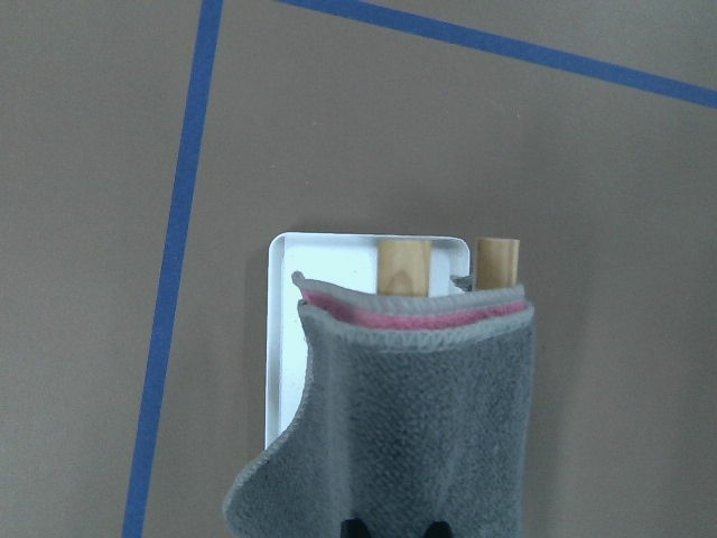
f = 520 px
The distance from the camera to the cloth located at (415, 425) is 13.7 centimetres.
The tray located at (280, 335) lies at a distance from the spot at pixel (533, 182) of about 16.1 centimetres.
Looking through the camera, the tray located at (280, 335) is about 27.0 centimetres away.
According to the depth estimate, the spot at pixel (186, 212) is 25.9 centimetres from the camera.
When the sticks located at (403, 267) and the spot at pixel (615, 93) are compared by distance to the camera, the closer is the sticks located at (403, 267).
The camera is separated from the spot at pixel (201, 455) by 26.9 centimetres.
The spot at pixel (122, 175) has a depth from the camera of 25.3 centimetres.
